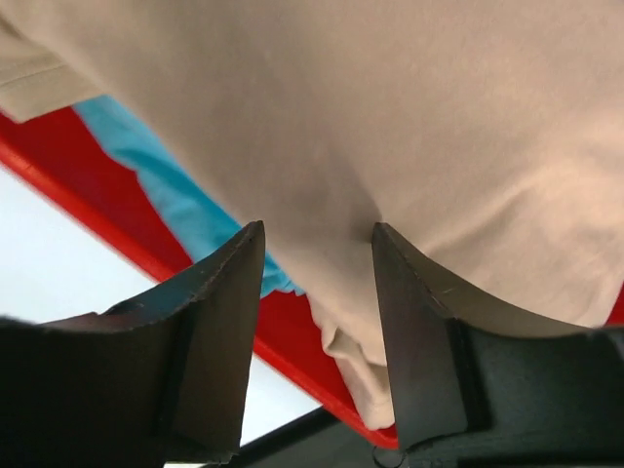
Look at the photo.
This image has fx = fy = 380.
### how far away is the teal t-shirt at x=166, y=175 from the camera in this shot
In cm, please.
Approximately 22.7 centimetres.

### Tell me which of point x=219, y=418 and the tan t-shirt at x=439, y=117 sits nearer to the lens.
Should be point x=219, y=418.

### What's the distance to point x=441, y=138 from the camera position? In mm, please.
I'd say 156 millimetres.

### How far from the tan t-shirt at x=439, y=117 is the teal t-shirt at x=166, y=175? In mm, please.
Approximately 158 millimetres.

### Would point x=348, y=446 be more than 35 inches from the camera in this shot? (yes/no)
No.

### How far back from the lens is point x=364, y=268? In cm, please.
Maybe 18.1 centimetres.

